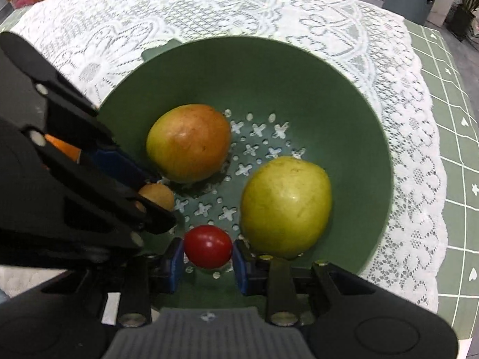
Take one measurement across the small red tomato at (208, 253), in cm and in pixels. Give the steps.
Real size ≈ 2.7 cm
Edge pixels: (208, 224), (208, 269)
Size in pixels = 269 - 224 = 45 px
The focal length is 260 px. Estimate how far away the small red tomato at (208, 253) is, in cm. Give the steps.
Distance from the camera = focal length * real size / size in pixels = 260 * 2.7 / 45 = 15.6 cm
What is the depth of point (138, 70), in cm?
17.6
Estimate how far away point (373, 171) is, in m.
0.141
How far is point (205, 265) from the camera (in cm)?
14.6
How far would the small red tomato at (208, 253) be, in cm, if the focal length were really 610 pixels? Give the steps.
Distance from the camera = focal length * real size / size in pixels = 610 * 2.7 / 45 = 36.6 cm
